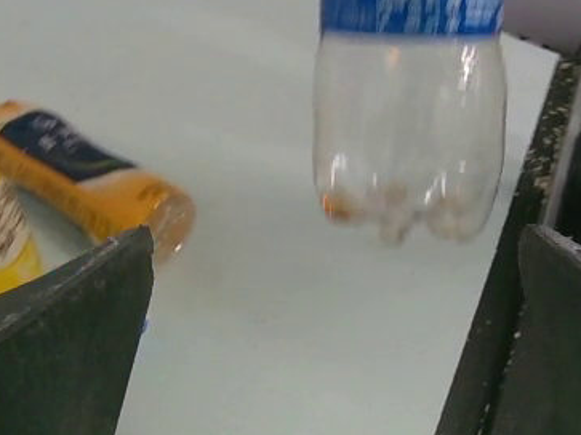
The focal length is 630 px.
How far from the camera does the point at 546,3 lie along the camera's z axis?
742 mm

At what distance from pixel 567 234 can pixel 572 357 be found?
1.491ft

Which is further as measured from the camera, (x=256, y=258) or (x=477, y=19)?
(x=256, y=258)

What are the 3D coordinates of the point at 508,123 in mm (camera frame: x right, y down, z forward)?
(225, -97, 625)

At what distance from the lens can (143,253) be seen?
14.6 centimetres

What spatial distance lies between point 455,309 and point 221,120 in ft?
0.895

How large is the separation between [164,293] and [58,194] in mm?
106

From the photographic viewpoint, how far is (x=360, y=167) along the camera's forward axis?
0.188 m

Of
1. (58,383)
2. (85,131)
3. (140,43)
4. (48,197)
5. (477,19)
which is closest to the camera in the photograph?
(58,383)

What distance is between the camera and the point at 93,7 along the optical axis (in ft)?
2.246

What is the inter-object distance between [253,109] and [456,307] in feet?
0.878

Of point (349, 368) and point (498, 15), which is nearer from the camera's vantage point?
point (498, 15)

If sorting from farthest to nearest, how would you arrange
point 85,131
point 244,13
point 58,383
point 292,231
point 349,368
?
point 244,13 > point 85,131 > point 292,231 > point 349,368 > point 58,383

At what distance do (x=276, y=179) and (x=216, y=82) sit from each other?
139 millimetres

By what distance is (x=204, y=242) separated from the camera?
0.503 m

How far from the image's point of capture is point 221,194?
535 millimetres

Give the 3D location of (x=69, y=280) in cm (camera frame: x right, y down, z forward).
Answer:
(-3.8, 1.1, 11.2)

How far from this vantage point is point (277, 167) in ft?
1.831

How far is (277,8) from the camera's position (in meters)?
0.712

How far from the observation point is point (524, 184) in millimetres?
578

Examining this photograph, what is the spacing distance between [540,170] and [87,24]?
49.1cm

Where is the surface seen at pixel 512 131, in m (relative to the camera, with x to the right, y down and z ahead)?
(0.227, -0.087, 0.617)

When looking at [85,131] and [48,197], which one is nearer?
[48,197]
